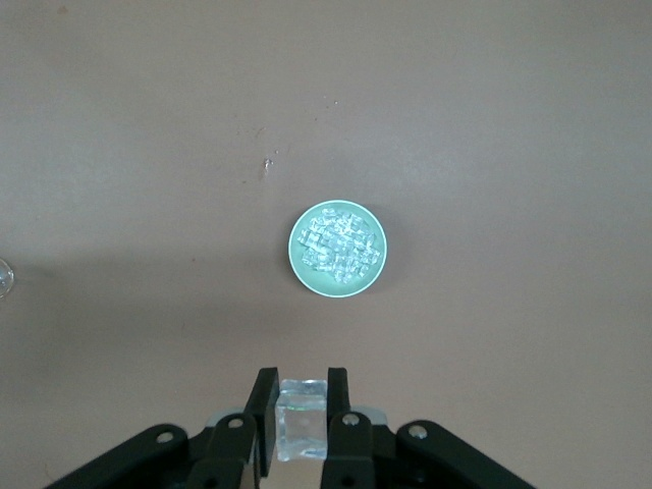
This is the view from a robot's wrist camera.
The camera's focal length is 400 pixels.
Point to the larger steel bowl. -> Not visible
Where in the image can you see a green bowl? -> (301, 267)
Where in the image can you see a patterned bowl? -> No patterned bowl visible
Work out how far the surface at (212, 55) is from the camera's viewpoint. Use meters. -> 0.564 m
